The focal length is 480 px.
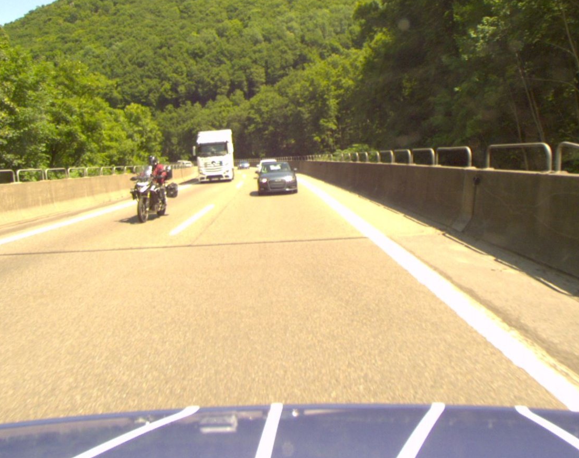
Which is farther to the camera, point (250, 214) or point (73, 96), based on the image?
point (73, 96)

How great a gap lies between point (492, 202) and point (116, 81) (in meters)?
30.3

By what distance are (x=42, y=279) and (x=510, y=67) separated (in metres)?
30.9

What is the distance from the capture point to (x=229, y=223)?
41.3 feet

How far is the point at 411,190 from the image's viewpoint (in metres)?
12.3

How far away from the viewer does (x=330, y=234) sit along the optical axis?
10.9 m

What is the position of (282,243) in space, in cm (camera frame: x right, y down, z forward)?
(-15, 26, 1003)

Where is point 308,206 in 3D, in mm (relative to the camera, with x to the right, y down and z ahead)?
(674, -864, 17030)

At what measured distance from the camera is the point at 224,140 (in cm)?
3530

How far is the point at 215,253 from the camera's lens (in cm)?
869

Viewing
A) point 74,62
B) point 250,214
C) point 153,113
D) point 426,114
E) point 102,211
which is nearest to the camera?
point 250,214

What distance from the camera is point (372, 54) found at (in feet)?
190

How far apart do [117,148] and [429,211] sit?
121 ft

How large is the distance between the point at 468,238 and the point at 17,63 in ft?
78.8

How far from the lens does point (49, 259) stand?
8.74 metres

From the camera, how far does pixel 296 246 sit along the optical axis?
9714 mm

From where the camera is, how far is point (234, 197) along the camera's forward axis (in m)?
21.2

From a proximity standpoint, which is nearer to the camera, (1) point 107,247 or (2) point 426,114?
(1) point 107,247

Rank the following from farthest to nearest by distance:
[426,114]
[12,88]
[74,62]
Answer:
[426,114] > [74,62] > [12,88]

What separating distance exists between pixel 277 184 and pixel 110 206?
721 centimetres

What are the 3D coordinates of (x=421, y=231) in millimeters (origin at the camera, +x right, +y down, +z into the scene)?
(2872, 22, 10559)

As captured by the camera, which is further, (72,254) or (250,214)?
(250,214)

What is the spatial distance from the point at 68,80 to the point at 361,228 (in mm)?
26613
